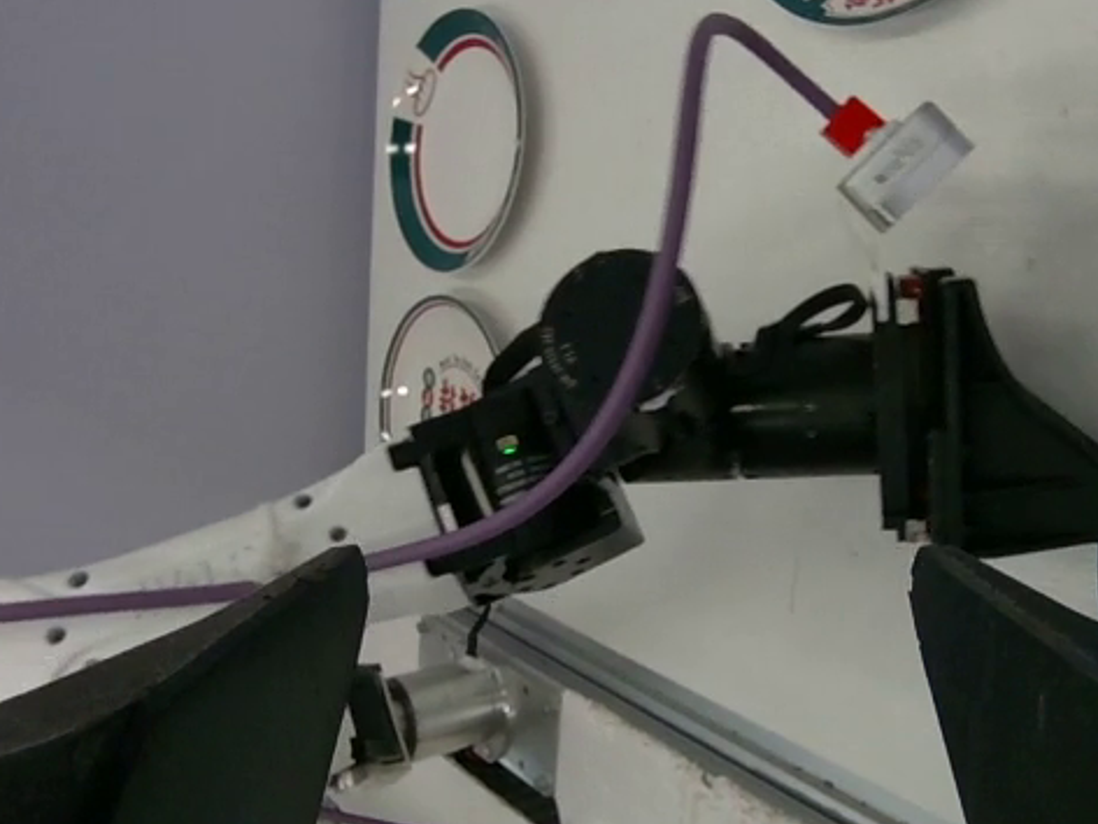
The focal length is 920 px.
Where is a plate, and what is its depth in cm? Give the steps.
Pixel: (457, 136)
Edges: (455, 10), (455, 268)
Size in the image = 268 - 10 = 258 px
True size ≈ 19.8 cm
Depth = focal length · true size / size in the image = 920 · 19.8 / 258 = 70.6 cm
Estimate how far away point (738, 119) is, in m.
0.514
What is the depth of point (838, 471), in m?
0.353
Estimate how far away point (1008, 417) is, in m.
0.323
